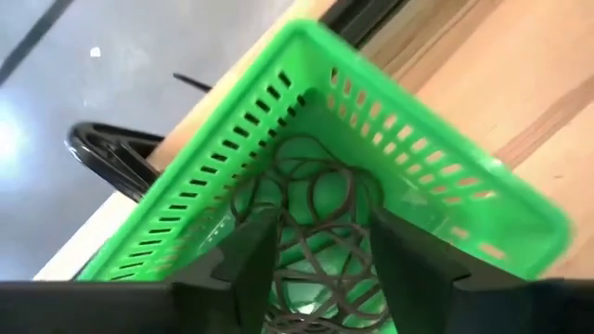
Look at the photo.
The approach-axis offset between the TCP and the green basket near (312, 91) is 5.2 cm.
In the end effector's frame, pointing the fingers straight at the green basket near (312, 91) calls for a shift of 0.4 cm left and 4.1 cm up.
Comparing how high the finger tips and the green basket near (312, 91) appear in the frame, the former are lower.
